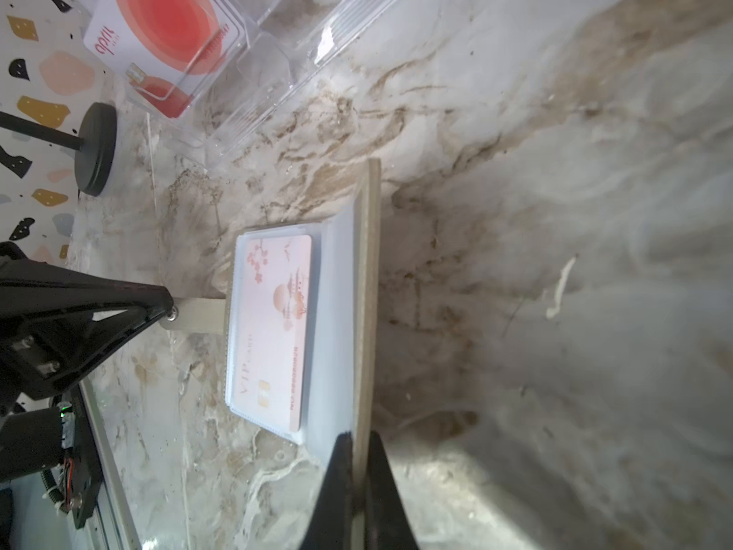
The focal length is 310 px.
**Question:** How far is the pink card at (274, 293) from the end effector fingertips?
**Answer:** The pink card is 3.4 inches away.

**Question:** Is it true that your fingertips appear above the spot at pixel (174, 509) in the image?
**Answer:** Yes.

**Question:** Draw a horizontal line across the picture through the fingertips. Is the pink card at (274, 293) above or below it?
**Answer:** In the picture, the pink card at (274, 293) is above the fingertips.

